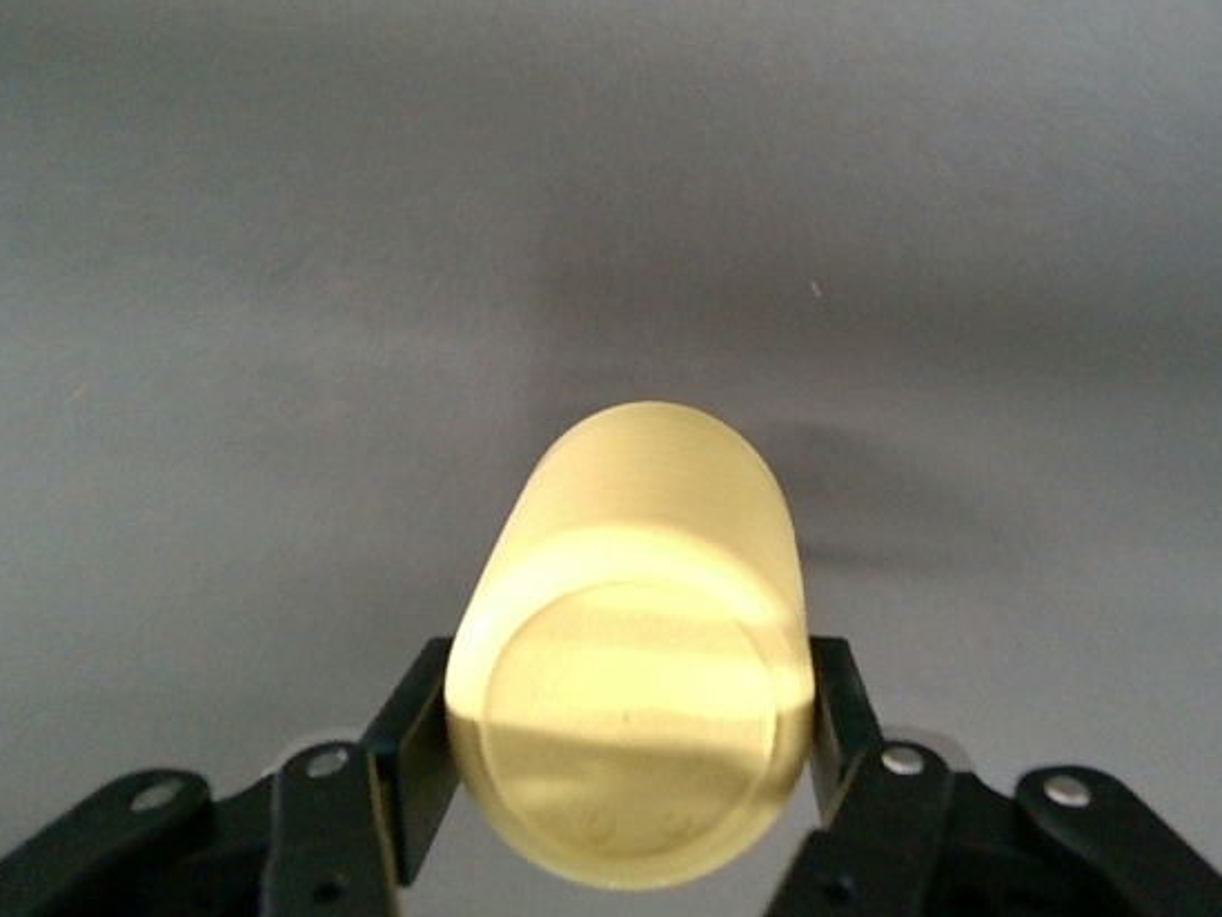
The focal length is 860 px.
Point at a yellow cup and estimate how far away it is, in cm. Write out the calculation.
Pixel: (633, 673)
Edges: (455, 645), (806, 645)
Size in pixels = 806 - 455 = 351 px
Real size ~ 5.5 cm
Distance = focal length * real size / size in pixels = 860 * 5.5 / 351 = 13.5 cm
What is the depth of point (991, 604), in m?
0.274
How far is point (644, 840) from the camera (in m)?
0.137
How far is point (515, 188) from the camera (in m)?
0.270
